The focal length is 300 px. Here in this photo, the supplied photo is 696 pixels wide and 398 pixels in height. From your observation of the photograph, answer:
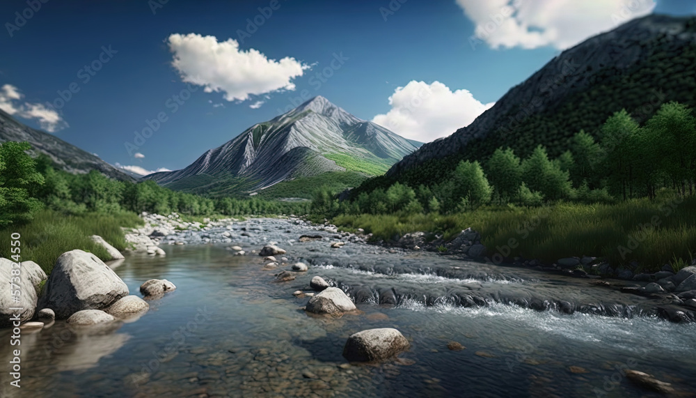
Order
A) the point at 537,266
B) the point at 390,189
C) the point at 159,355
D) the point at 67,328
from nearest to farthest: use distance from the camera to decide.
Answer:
the point at 159,355 → the point at 67,328 → the point at 537,266 → the point at 390,189

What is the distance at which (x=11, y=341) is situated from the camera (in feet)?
23.2

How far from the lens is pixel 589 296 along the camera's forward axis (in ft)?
33.1

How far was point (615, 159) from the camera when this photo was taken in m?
24.1

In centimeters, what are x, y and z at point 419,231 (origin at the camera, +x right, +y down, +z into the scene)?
(652, 299, 2733)

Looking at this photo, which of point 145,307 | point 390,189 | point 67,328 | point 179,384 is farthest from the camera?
point 390,189

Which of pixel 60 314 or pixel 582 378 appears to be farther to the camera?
pixel 60 314

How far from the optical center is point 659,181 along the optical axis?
21062mm

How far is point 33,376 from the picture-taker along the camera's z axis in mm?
5598

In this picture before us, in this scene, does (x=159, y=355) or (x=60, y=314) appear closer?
(x=159, y=355)

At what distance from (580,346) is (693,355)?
2005mm

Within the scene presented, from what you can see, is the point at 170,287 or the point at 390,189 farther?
the point at 390,189

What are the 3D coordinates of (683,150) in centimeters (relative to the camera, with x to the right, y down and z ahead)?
(1950, -279, 1739)

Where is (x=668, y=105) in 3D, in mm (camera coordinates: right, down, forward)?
(23678, -6890, 22078)

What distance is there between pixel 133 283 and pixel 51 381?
28.0 feet

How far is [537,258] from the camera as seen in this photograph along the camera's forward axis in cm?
1605

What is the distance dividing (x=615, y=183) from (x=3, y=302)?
36.1 meters

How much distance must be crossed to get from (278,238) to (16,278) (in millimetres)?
28601

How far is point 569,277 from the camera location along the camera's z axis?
12984 mm

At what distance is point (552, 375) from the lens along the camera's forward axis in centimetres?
577

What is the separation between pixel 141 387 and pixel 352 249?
19.4 metres

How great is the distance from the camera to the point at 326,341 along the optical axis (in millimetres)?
7418

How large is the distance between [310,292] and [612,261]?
510 inches
